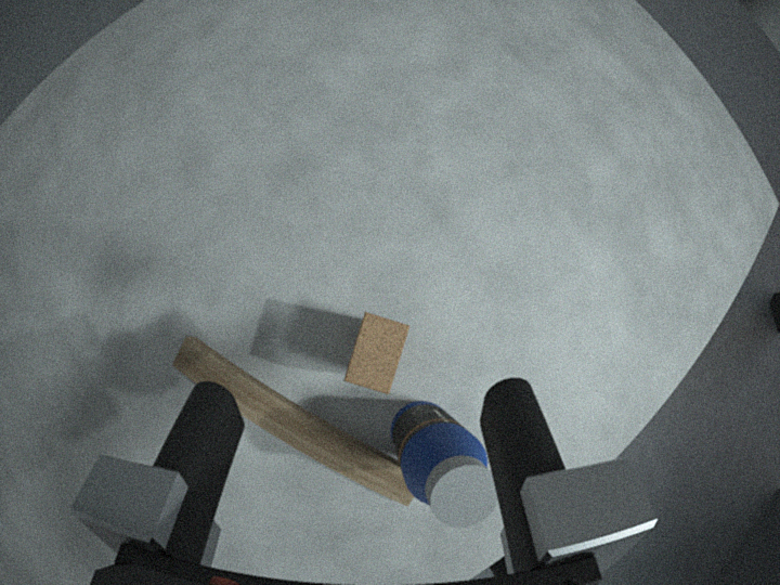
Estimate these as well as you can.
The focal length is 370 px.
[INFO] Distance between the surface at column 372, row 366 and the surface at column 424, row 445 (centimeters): 4.7
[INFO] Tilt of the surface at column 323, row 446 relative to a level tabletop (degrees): 0
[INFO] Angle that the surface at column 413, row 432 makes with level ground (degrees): 90
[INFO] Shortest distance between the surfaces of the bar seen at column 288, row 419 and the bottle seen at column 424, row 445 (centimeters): 0.6
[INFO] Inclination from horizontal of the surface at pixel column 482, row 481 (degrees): 0
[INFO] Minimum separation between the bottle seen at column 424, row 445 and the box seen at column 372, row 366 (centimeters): 2.6
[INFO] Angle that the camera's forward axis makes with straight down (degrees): 8
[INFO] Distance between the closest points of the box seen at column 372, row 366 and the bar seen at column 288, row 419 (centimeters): 4.2
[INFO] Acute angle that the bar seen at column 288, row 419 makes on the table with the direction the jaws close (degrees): 32
